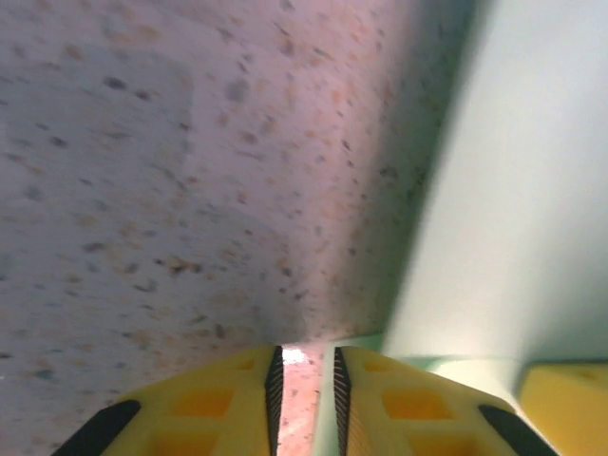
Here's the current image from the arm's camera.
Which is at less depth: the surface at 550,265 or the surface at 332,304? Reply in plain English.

The surface at 332,304, it seems.

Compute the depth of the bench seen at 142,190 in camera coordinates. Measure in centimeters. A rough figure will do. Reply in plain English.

Close to 7cm.

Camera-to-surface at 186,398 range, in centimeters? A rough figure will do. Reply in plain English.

7cm or so.

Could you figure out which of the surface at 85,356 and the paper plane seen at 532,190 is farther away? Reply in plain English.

That would be the paper plane seen at 532,190.

